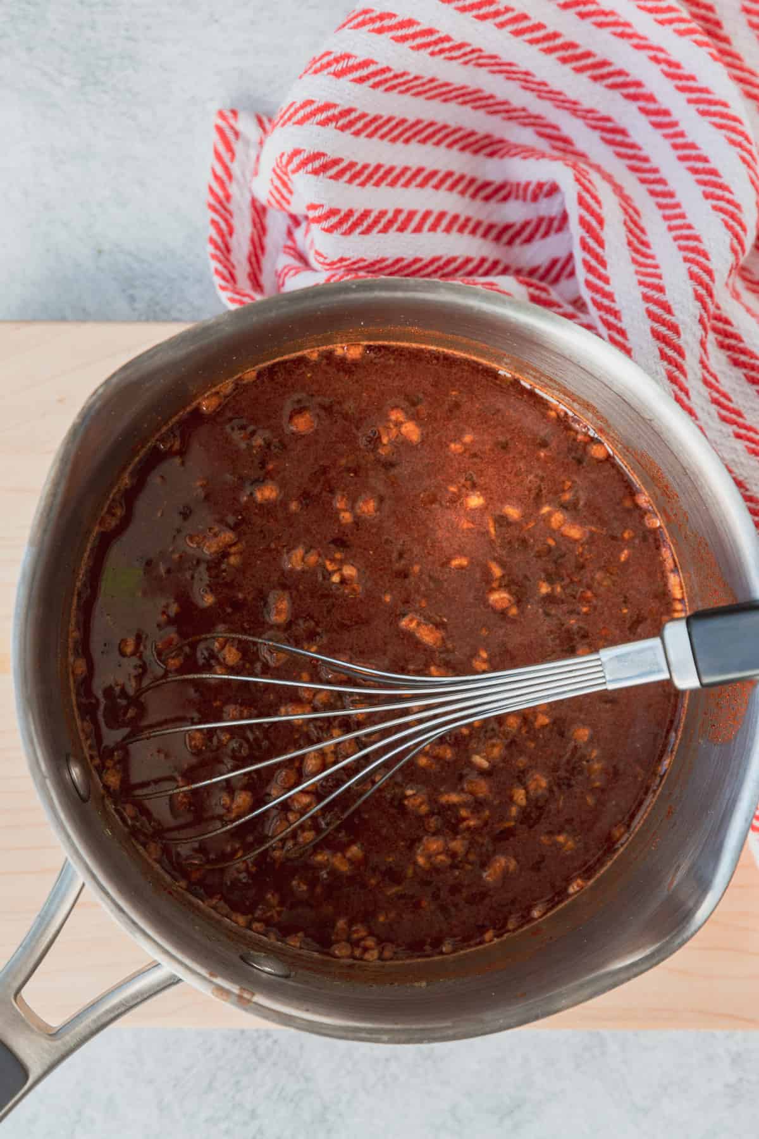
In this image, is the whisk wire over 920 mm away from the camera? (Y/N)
N
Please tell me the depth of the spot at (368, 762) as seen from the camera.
404 mm
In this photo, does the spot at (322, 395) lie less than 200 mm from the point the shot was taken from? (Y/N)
N
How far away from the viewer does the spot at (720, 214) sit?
421 mm
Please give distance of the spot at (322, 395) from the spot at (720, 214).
131 mm
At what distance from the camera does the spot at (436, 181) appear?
434 mm
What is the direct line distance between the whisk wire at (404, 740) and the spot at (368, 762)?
12 mm
